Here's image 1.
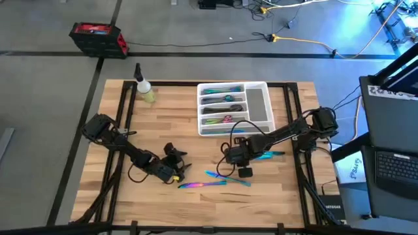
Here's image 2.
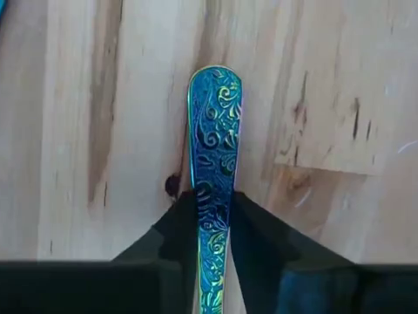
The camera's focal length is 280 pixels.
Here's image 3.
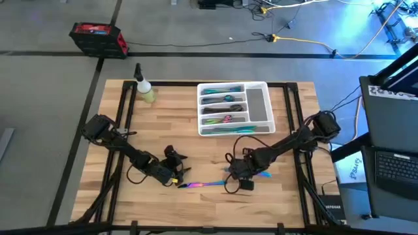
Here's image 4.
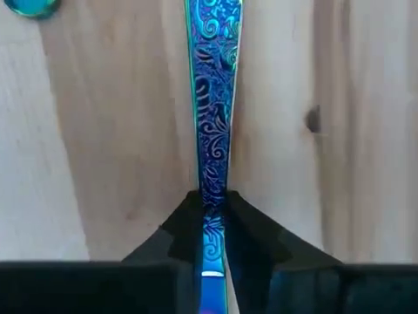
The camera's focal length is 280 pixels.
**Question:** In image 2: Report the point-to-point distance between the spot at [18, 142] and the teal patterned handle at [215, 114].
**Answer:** 0.071 m

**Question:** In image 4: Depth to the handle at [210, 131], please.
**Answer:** 0.093 m

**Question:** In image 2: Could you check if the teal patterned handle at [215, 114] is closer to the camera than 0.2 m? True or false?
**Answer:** true

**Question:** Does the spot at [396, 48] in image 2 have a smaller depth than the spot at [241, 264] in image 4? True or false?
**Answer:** false

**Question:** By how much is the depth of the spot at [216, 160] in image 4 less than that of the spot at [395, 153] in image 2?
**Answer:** 0.020 m

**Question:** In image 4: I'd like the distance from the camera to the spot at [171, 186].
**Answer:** 0.107 m

